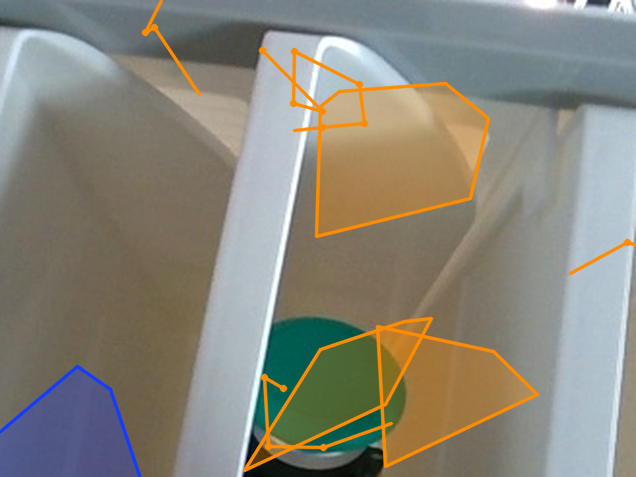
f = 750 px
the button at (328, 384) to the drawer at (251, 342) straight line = 4.2 cm
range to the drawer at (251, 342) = 13.7 cm
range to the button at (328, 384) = 17.3 cm
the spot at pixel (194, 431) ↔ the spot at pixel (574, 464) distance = 7.0 cm
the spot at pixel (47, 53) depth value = 16.9 cm
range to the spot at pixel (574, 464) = 14.0 cm
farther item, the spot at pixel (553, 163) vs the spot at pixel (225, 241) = the spot at pixel (553, 163)
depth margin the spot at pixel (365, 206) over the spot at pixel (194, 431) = 8.1 cm
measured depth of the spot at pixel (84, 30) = 17.4 cm
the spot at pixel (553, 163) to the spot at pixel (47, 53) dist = 11.5 cm
